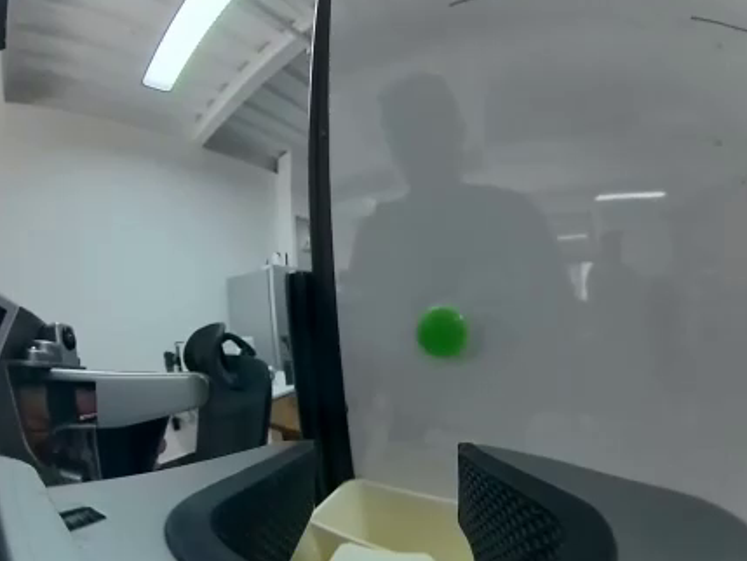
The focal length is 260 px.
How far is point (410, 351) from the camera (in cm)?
16.5
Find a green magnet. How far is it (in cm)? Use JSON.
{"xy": [439, 333], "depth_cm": 15.1}
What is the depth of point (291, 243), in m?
2.653
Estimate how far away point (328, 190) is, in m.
0.191
